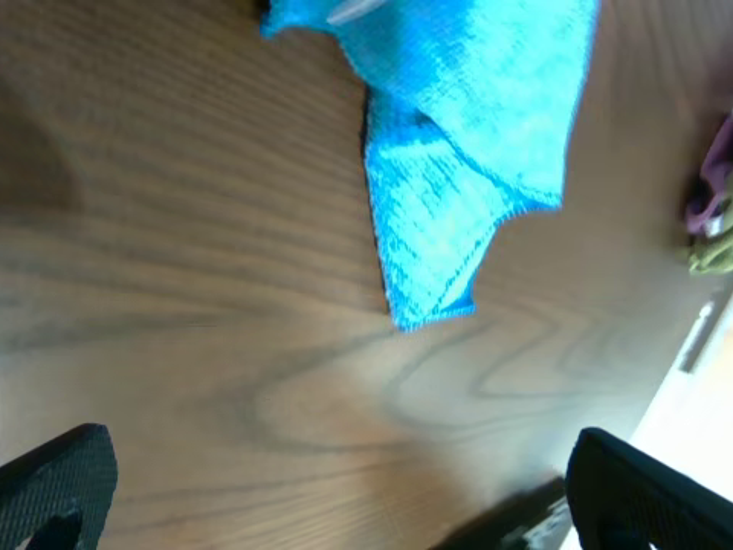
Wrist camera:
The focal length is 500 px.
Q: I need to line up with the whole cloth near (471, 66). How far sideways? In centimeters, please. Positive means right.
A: 4.1
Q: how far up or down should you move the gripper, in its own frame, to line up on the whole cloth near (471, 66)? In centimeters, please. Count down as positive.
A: -6.3
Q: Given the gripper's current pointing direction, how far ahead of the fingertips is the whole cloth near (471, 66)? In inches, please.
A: 3.6
